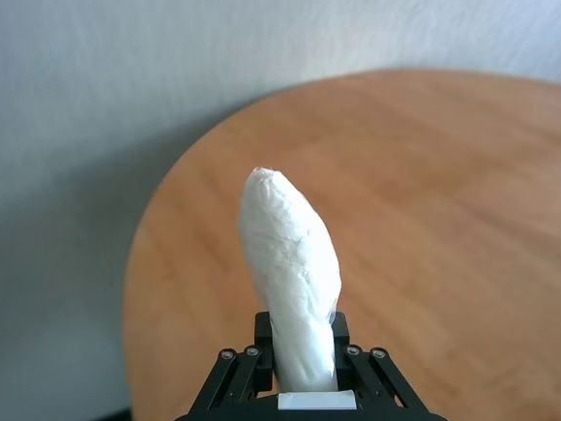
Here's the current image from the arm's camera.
Prompt: Which lies at a shorter distance from the camera: point (x=216, y=96) or point (x=288, y=354)?
Response: point (x=288, y=354)

Prompt: Can you tell how far the sandbag seen at (x=291, y=261) is from the camera?
Response: 15.8 cm

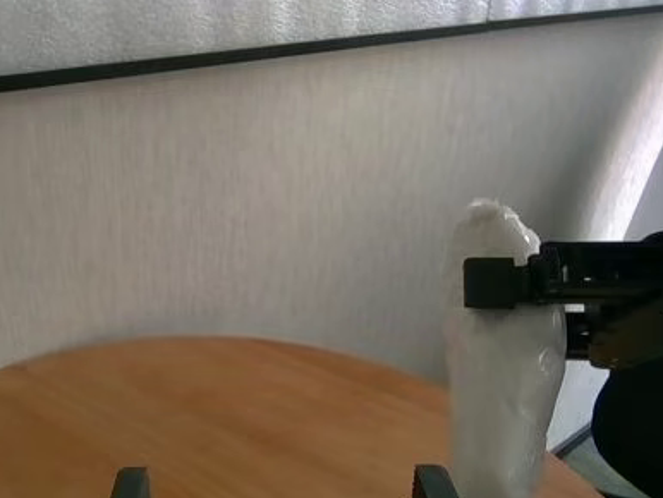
Prompt: Which lies at a shorter distance from the camera: the bag seen at (x=504, y=375) or point (x=498, y=153)?
Response: the bag seen at (x=504, y=375)

Prompt: Can you tell how far point (x=574, y=346) is from the camera?
Response: 28.9 cm

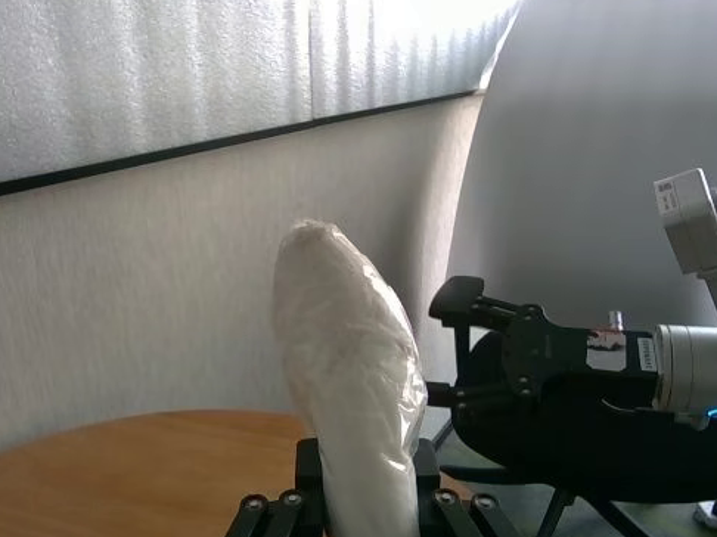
Prompt: Which lies at a shorter distance from the camera: point (x=120, y=362) or the office chair seen at (x=604, y=449)?
Response: point (x=120, y=362)

Prompt: Can you tell how far point (x=33, y=468) is from the camera?
Response: 50.2 cm

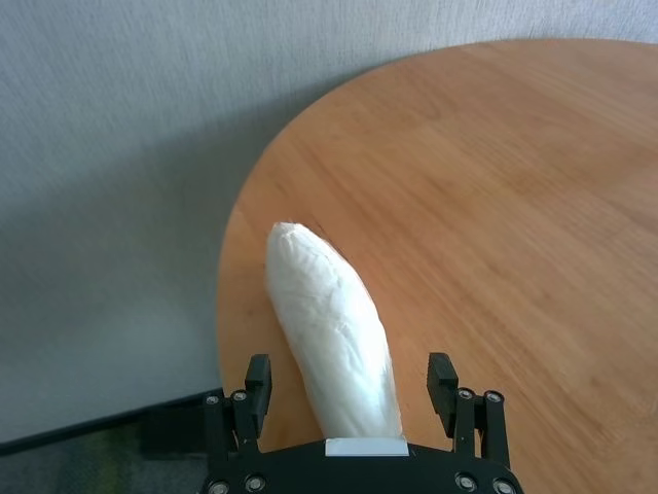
Prompt: Which lies at a shorter distance from the camera: point (x=515, y=394) or the sandbag seen at (x=334, y=341)?
Response: the sandbag seen at (x=334, y=341)

Prompt: Can you tell how far point (x=156, y=380) is from the camera?
Response: 83.7 cm

